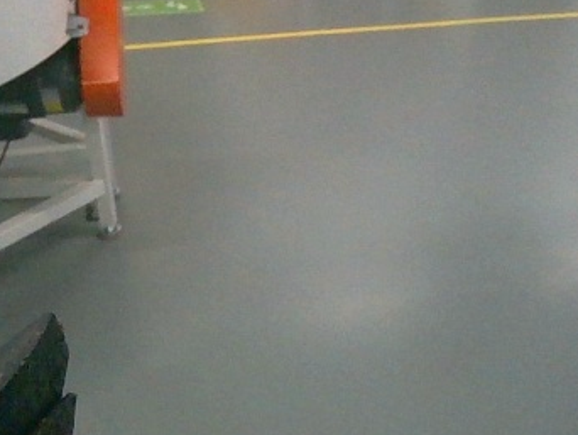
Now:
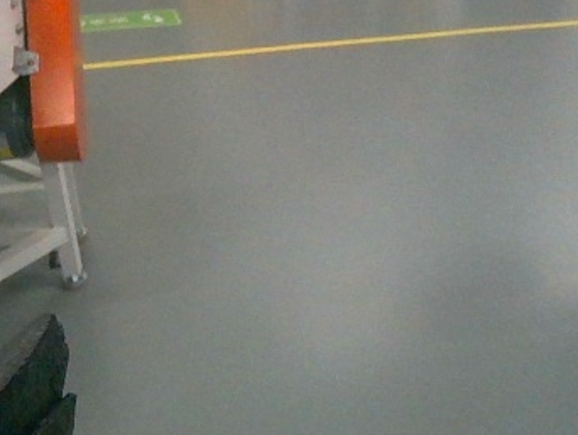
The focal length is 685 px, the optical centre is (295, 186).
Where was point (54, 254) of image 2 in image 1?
[92, 208]
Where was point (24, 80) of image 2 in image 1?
[74, 42]
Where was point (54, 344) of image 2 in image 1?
on the gripper
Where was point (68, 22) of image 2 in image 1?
out of view
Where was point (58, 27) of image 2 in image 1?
out of view
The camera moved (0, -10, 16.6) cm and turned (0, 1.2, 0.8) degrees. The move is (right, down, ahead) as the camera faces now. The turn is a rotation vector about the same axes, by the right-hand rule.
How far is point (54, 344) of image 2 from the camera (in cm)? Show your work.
Same point in image 1: it moves with the camera, so can't triangulate
Depth by eye ≈ 9.6 cm
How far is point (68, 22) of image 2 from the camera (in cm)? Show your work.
Same point in image 1: out of view, so can't triangulate
Depth by eye ≈ 127.9 cm
